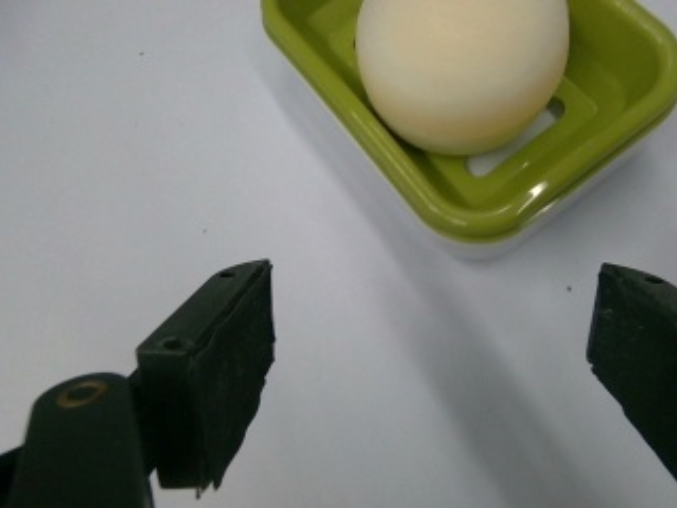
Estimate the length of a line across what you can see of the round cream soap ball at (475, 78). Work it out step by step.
Real span ≈ 6.2 cm
Edge pixels: (360, 78), (561, 78)
Apparent span = 561 − 360 = 201 px
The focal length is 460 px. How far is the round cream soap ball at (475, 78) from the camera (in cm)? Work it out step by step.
Distance = focal length × real span / apparent span = 460 × 6.2 / 201 = 14.2 cm
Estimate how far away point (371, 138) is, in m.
0.14
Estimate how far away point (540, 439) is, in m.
0.14
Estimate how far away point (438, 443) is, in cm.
14.9
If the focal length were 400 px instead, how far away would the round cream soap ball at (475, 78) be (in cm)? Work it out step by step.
Distance = focal length × real span / apparent span = 400 × 6.2 / 201 = 12.3 cm
